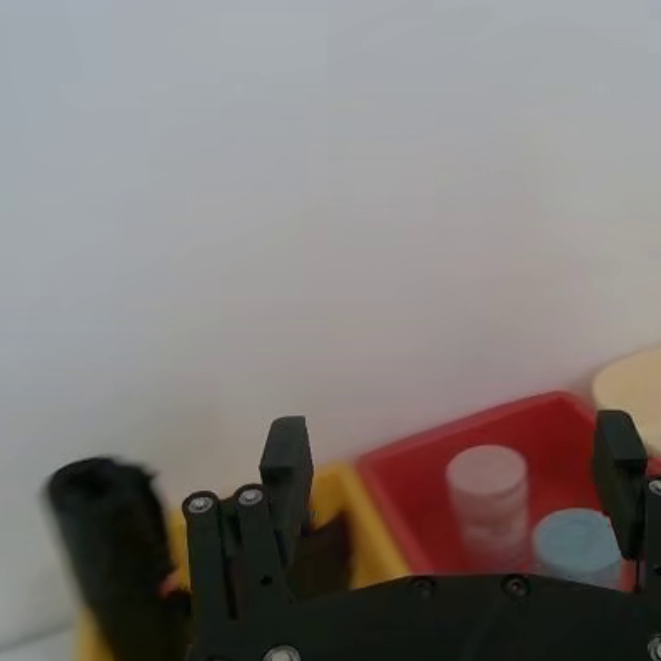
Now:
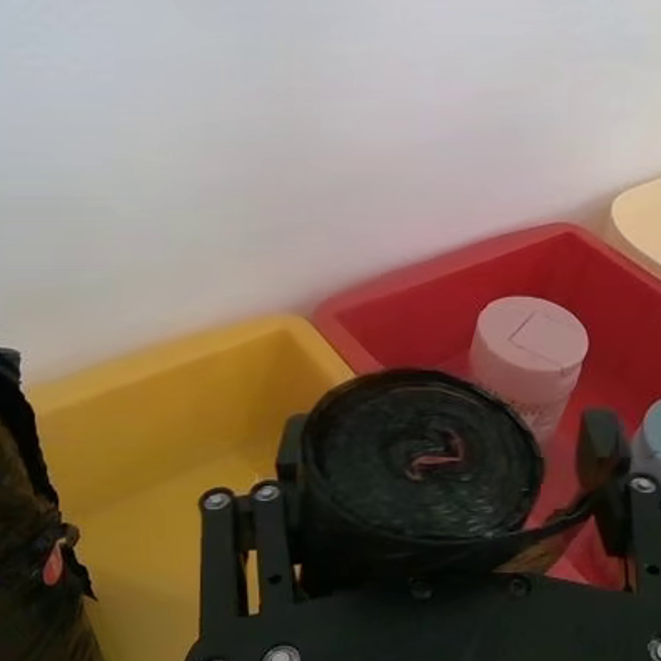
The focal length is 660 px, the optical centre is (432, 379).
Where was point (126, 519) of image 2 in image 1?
hidden
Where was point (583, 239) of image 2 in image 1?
[572, 402]
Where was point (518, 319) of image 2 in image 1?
[478, 463]
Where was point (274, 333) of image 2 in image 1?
[328, 475]
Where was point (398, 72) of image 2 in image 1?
[387, 316]
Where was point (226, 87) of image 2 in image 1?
[278, 342]
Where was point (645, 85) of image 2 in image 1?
[604, 288]
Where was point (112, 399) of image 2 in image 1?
hidden
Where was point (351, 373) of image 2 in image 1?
[368, 501]
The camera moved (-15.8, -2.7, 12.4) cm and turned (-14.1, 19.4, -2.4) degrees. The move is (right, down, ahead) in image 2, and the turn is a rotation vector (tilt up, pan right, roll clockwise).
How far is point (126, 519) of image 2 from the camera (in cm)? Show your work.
Same point in image 1: hidden, so can't triangulate
Estimated depth ≈ 28.1 cm
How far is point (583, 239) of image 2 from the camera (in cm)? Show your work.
Same point in image 1: (572, 402)
Lens distortion: small
Without the rotation = (572, 402) rotated by (14.1, -19.4, 2.4) degrees = (348, 238)
Shift in x = 348 - 583 = -235 px
Pixels from centre = 348 - 432 = -84 px
Depth = (focal length × move right - pixels from centre × move ahead) / shift = (660 × (-15.8) - (-84) × 12.4) / (-235) = (-10428 - (-1041.6)) / (-235) = -9386.4 / (-235) = 39.9 cm
